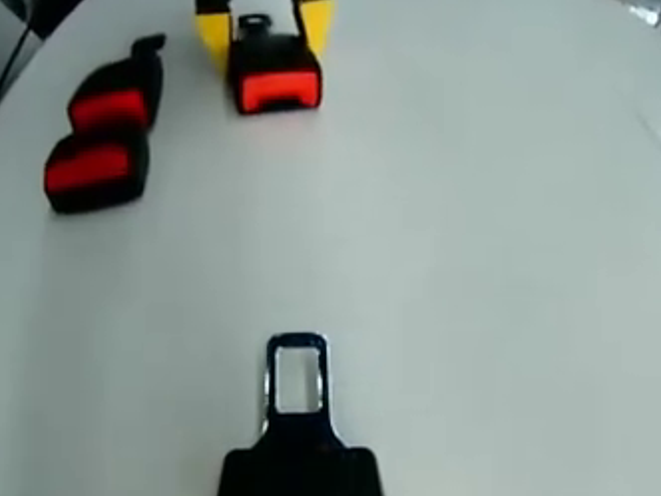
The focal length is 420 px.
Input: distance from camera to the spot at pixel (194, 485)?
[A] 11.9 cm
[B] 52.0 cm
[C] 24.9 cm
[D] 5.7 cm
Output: [A]
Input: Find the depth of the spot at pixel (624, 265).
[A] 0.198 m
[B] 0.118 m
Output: [A]
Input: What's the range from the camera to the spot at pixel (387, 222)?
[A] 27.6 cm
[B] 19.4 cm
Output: [B]
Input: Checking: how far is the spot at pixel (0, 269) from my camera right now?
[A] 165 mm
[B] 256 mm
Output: [A]
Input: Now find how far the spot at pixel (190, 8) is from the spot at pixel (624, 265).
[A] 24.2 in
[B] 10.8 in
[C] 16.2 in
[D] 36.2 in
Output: [C]
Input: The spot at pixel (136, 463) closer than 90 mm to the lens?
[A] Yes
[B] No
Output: [B]
